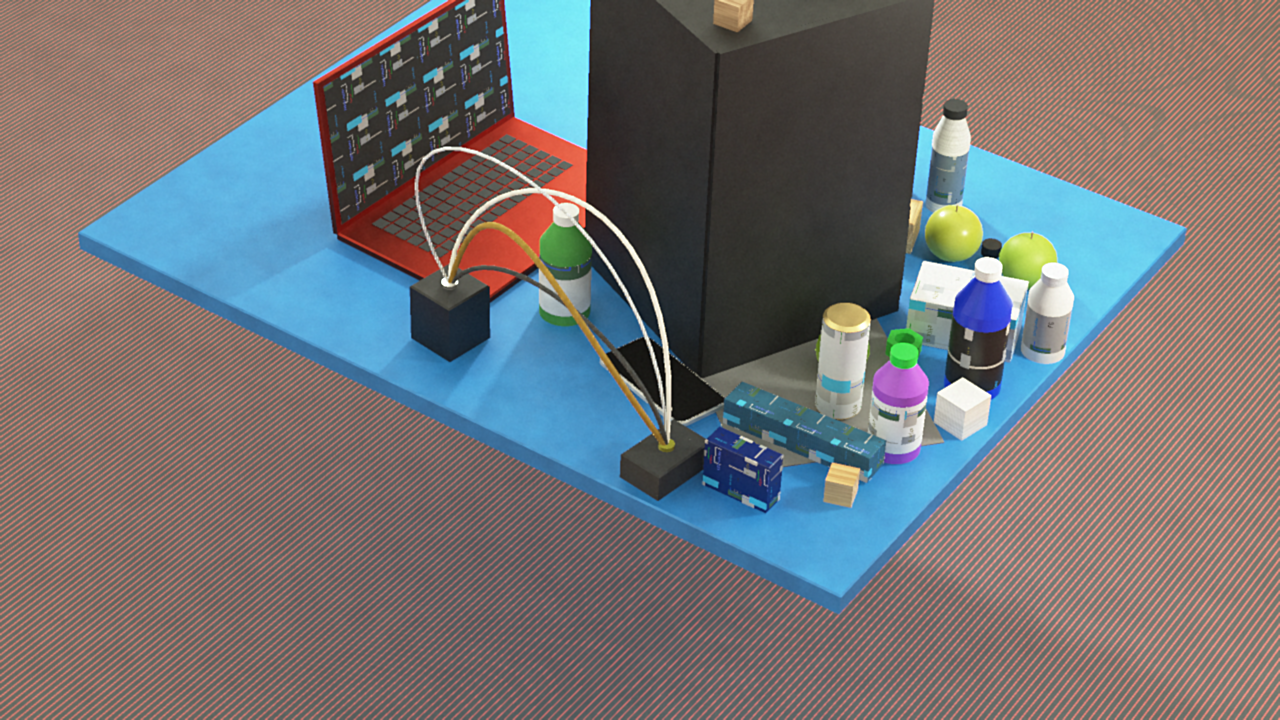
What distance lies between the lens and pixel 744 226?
3.02 m

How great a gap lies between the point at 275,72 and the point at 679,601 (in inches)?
60.43

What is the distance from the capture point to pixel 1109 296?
3280 millimetres

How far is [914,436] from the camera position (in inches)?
118.02

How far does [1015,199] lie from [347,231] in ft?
2.80

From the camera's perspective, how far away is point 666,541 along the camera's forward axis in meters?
3.87

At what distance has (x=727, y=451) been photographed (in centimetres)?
292.7

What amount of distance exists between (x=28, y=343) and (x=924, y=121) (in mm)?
1621

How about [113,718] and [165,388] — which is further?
[165,388]

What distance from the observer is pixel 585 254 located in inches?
123.87

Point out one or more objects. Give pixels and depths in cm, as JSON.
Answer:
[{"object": "can", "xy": [842, 361], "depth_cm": 301.6}, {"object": "box", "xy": [742, 469], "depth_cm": 292.8}]

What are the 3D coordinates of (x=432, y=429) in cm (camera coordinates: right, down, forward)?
(-31.3, 10.5, 405.1)

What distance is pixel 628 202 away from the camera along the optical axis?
314.8 cm

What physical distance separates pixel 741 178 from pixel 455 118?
585 millimetres

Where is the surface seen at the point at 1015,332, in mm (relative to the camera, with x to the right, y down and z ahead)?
(441, -32, 3152)

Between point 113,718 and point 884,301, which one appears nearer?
point 884,301

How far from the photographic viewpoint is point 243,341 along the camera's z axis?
165.61 inches

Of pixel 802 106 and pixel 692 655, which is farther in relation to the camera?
pixel 692 655
